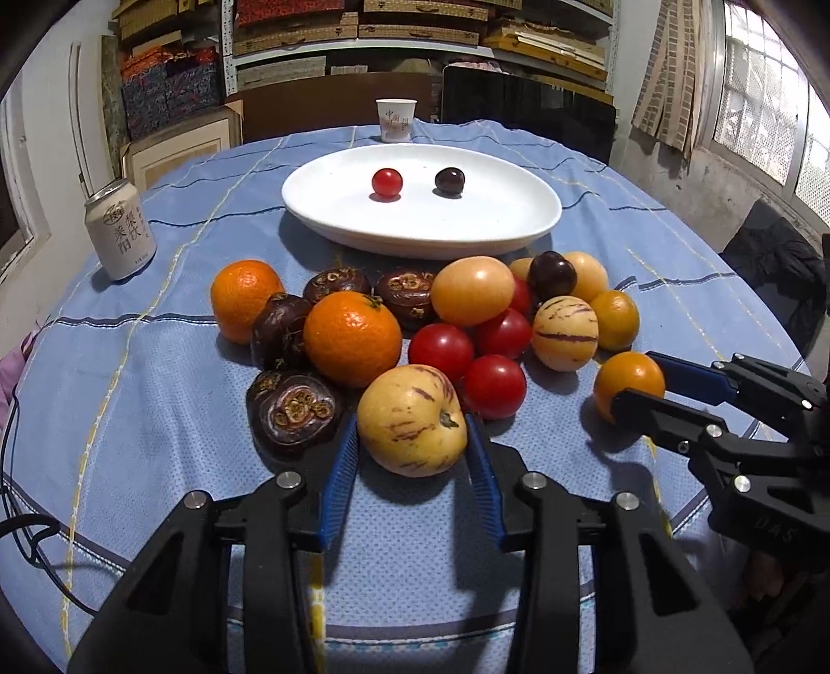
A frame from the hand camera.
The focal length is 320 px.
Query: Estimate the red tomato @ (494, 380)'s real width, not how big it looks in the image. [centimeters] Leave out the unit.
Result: 2.8
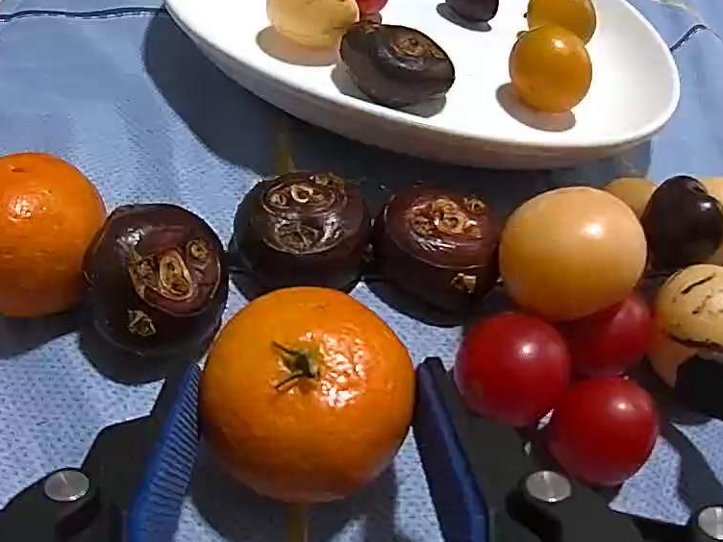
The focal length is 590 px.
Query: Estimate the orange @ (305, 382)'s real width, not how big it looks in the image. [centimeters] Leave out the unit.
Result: 4.2
